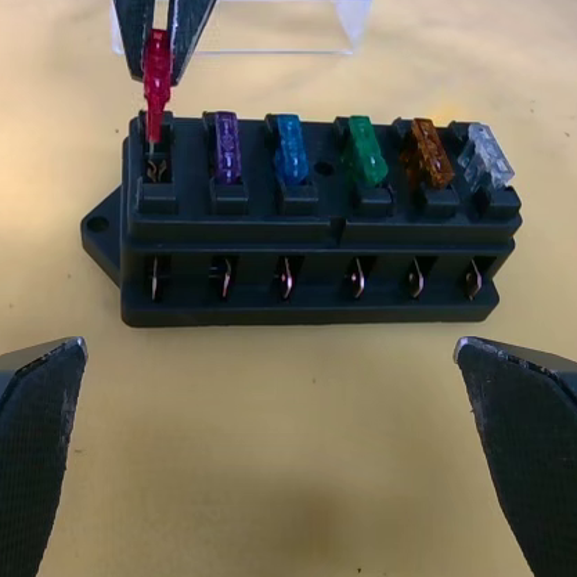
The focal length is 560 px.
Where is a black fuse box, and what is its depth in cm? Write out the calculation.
Pixel: (328, 248)
Opposite edges: (83, 220), (520, 220)
Span in pixels = 520 − 83 = 437 px
Physical span ≈ 11.3 cm
Depth = focal length × physical span ÷ span in pixels = 560 × 11.3 ÷ 437 = 14.5 cm
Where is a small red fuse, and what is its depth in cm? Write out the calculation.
Pixel: (157, 54)
Opposite edges: (157, 29), (157, 143)
Span in pixels = 143 − 29 = 114 px
Physical span ≈ 2.4 cm
Depth = focal length × physical span ÷ span in pixels = 560 × 2.4 ÷ 114 = 11.8 cm
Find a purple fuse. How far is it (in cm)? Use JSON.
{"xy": [227, 175], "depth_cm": 12.5}
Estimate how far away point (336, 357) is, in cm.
14.3
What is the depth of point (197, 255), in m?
0.13
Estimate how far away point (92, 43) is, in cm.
20.9
